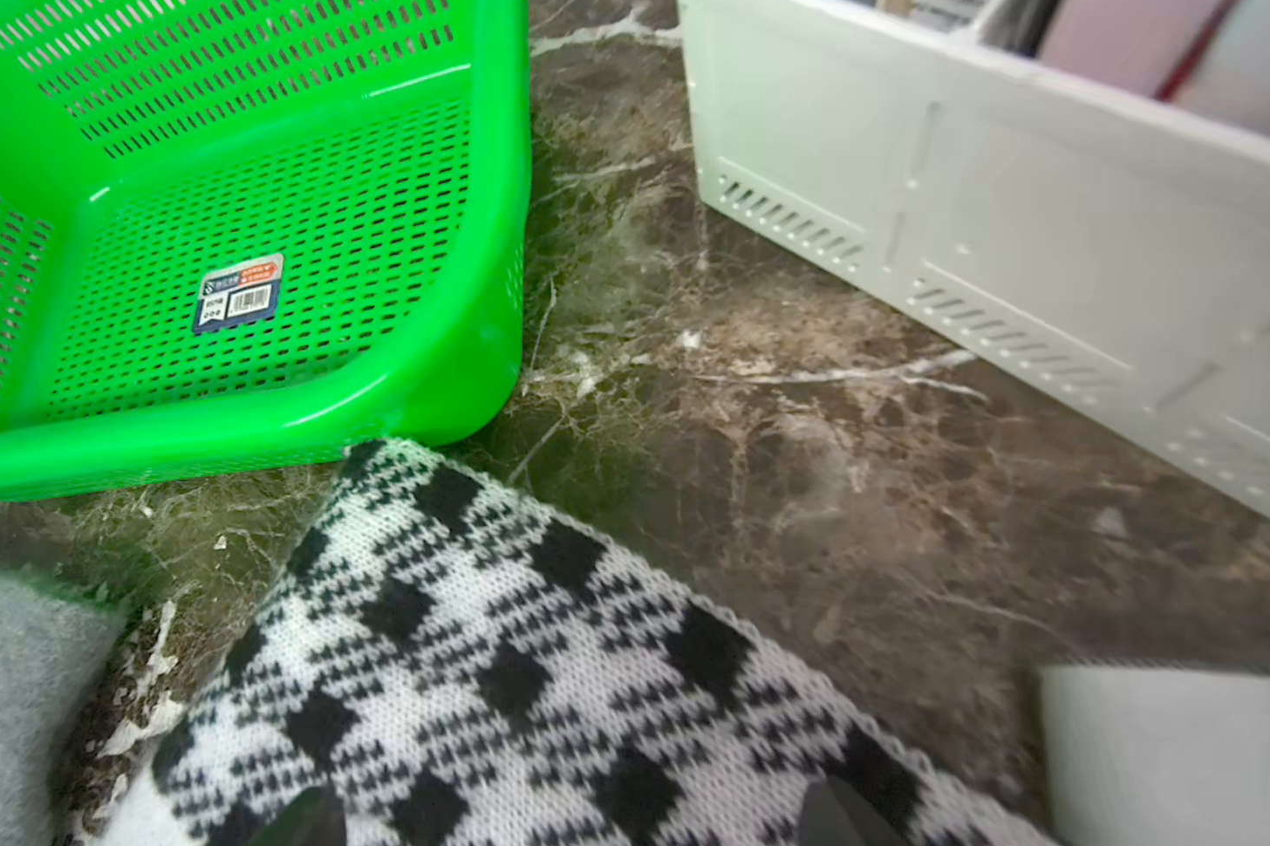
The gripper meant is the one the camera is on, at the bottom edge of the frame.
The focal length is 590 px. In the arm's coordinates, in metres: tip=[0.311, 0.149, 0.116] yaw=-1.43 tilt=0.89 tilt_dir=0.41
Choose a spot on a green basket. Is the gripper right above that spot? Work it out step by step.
Green basket: pixel (108, 133)
Spot straight below the gripper: (640, 792)
Error right in the picture ~ -0.301 m
Error up in the picture ~ 0.320 m
Picture right, in the arm's axes = (cos(yaw), sin(yaw)) = (cos(-1.43), sin(-1.43)) = (0.140, -0.990)
Picture up, in the arm's axes = (-sin(yaw), cos(yaw)) = (0.990, 0.140)
Move = error right * picture right + error up * picture up = -0.301 * (0.140, -0.990) + 0.320 * (0.990, 0.140) = (0.275, 0.343) m
Target = tip + move = (0.311, 0.149) + (0.275, 0.343) = (0.586, 0.492) m
Distance to move = sqrt(0.275**2 + 0.343**2) = 0.440 m
Lined up (within 0.02 m)? 0.440 >= 0.02, so no
